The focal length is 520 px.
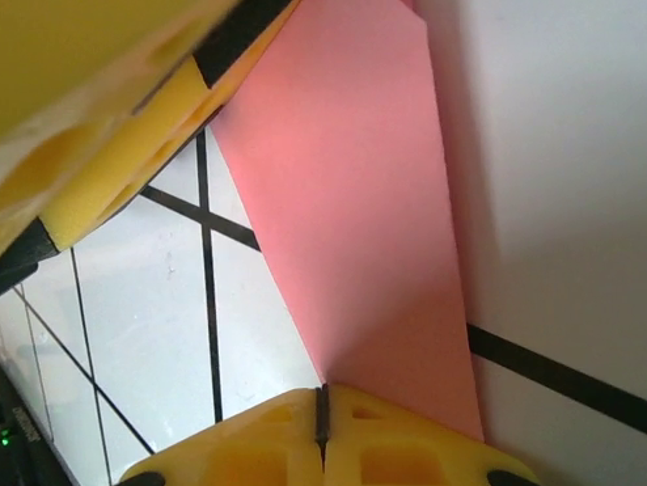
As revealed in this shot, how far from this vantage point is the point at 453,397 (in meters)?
0.07

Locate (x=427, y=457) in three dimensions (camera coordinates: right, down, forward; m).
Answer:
(0.014, 0.029, 0.071)

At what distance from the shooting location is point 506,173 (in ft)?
0.20

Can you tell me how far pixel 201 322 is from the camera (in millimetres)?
130

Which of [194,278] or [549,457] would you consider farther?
[194,278]

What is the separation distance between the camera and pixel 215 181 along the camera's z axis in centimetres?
10.8

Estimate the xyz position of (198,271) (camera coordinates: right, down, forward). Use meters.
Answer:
(-0.030, 0.007, 0.124)

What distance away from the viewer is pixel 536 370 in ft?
0.21

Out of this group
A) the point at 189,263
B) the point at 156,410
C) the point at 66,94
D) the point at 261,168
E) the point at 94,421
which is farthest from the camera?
the point at 94,421

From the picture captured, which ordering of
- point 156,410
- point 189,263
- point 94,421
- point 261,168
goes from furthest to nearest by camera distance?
point 94,421
point 156,410
point 189,263
point 261,168

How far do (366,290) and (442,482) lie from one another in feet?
0.09

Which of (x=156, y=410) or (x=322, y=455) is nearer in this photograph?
(x=322, y=455)

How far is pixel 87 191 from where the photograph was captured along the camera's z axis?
3.14 inches

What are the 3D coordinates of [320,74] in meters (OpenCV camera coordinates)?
(0.000, -0.025, 0.075)

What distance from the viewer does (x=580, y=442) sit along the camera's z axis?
0.06 meters

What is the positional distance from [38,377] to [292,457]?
0.30 metres

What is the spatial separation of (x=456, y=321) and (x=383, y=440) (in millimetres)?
19

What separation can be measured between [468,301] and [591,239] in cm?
1.9

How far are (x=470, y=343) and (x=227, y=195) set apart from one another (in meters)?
0.06

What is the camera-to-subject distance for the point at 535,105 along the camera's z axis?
0.06 metres

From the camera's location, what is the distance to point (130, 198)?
89 millimetres

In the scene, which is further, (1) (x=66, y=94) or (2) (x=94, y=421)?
(2) (x=94, y=421)
